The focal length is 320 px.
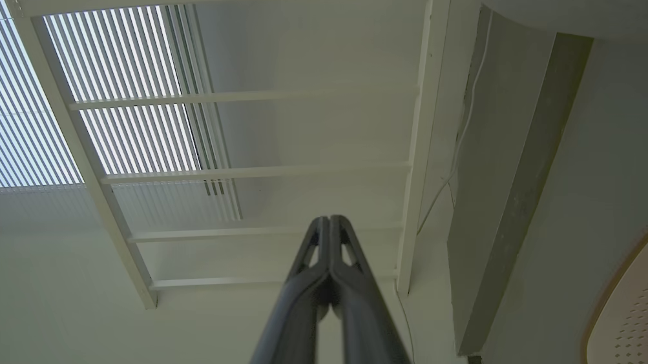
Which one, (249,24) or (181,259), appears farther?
(181,259)

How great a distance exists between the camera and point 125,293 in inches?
40.57

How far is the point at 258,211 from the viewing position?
106.1 centimetres

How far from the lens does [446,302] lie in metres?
1.061

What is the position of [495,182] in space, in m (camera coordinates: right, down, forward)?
(0.397, 0.001, 0.733)

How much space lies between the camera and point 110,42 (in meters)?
0.736

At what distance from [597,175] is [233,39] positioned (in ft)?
2.619

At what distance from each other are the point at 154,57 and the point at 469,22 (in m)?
0.764

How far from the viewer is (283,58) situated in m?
0.822

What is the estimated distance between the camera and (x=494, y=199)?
0.758 metres

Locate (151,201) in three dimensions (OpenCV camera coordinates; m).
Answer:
(-0.550, 0.061, 0.992)

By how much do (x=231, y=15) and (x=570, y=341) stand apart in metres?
1.000

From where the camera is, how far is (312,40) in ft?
2.642

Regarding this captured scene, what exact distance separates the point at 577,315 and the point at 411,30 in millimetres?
656

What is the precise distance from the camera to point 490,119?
71.0 cm

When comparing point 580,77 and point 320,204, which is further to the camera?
point 320,204

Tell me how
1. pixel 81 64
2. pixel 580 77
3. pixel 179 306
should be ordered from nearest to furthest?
1. pixel 580 77
2. pixel 81 64
3. pixel 179 306

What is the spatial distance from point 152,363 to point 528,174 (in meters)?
1.183

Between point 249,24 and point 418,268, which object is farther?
point 418,268

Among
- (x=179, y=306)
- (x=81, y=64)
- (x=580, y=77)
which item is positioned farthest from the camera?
(x=179, y=306)

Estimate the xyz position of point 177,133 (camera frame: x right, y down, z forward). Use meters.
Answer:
(-0.406, -0.135, 0.879)

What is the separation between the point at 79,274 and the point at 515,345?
1.368 metres

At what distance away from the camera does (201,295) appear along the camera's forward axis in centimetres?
102.8
